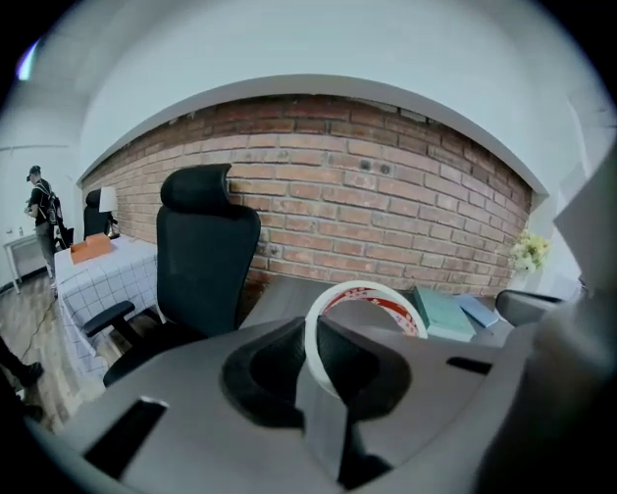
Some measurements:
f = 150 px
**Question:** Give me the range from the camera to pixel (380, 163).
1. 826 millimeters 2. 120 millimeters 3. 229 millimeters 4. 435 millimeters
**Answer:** 4.

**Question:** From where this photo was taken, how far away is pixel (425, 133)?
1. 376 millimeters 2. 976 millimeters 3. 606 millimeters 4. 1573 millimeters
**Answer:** 1.

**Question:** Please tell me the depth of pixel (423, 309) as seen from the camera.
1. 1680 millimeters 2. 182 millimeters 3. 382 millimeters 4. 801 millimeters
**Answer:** 3.

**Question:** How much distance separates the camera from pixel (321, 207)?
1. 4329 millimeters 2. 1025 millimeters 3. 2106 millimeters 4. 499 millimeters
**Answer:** 4.

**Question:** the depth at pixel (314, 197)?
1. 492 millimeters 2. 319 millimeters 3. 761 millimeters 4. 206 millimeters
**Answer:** 1.

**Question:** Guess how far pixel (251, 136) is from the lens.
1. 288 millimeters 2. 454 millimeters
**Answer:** 2.

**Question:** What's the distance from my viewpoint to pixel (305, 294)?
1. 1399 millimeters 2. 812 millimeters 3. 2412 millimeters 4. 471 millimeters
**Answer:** 4.

